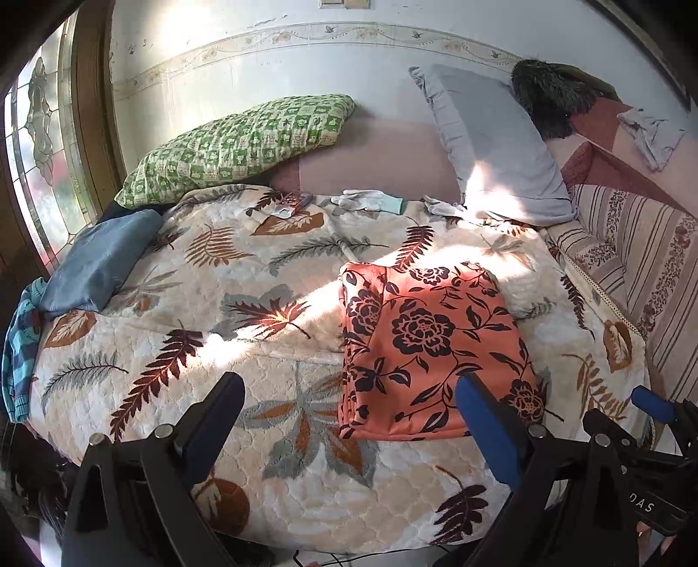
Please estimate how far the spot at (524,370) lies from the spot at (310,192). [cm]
63.9
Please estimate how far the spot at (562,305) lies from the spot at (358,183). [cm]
55.7
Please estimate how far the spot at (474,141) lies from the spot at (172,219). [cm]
78.3
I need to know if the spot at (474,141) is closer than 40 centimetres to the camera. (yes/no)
No
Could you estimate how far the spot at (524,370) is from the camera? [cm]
26.0
